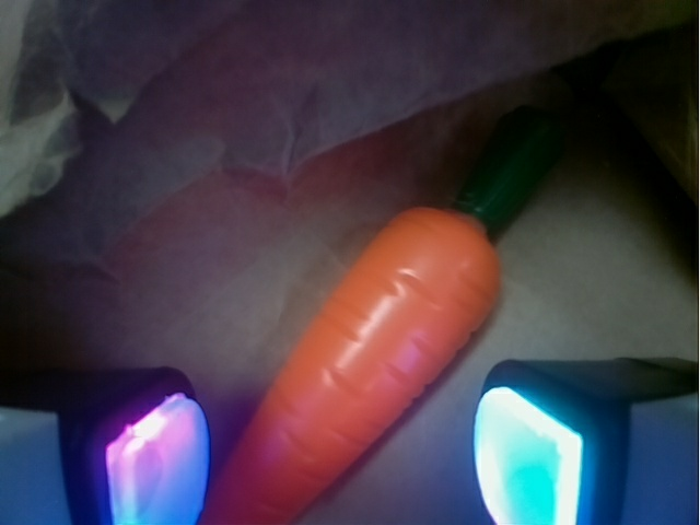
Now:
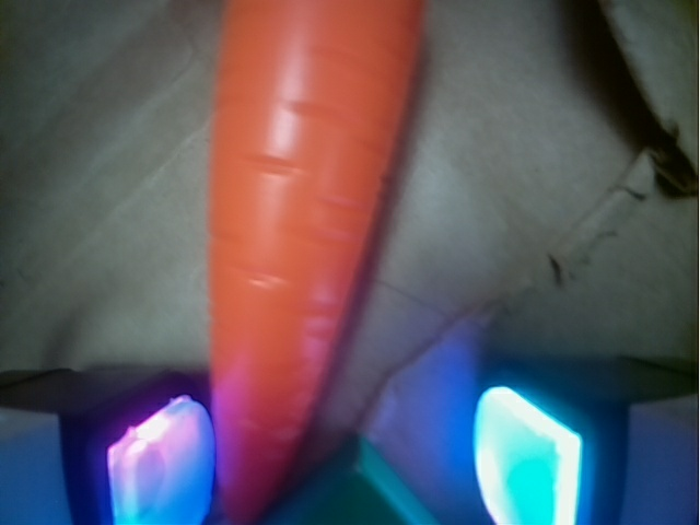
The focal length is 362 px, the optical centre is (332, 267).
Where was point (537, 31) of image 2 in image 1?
[624, 259]
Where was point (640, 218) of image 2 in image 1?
out of view
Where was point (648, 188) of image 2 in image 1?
out of view
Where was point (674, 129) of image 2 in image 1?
out of view
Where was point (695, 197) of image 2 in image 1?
out of view
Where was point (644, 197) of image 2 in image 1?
out of view
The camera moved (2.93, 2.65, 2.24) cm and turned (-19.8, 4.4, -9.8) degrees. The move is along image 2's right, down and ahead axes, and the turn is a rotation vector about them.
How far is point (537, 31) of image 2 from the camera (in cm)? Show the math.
In image 1: (624, 259)
Lens distortion: too large to triangulate
Depth ≈ 6.7 cm
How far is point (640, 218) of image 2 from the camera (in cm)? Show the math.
In image 1: out of view, so can't triangulate
Depth ≈ 6.1 cm
